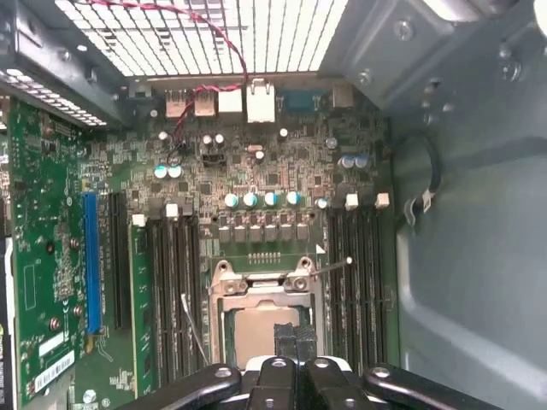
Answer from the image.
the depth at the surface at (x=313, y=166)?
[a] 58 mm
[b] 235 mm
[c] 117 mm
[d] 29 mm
[b]
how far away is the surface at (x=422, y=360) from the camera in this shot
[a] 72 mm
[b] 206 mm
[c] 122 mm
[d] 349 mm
[b]
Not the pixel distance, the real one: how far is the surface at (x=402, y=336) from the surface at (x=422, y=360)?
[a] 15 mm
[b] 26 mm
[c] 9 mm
[b]
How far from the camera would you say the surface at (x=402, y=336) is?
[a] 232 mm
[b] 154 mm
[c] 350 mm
[a]
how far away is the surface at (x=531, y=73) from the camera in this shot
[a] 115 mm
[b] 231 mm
[a]
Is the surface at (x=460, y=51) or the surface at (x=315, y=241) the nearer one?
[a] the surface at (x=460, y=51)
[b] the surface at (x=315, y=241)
[a]
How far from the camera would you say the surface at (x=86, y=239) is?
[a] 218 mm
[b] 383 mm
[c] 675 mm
[a]
